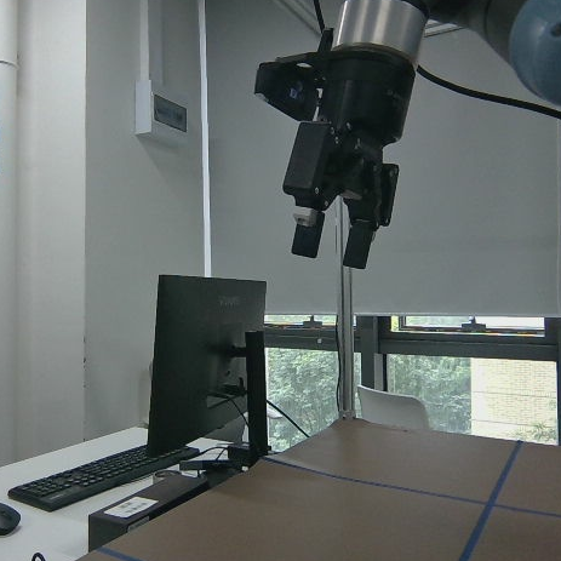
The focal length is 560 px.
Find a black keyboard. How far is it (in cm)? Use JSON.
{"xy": [51, 492], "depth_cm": 111.8}
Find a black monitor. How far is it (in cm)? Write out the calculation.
Position in the image: (210, 351)
Endpoints: (207, 432), (217, 279)
Size in the image = √((217 - 207)² + (432 - 279)²) = 153 px
Real size ≈ 31.2 cm
Depth = focal length × real size / size in the image = 560 × 31.2 / 153 = 114.2 cm
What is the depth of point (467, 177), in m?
2.415
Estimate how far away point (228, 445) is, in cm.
143.1
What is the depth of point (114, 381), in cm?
238.3
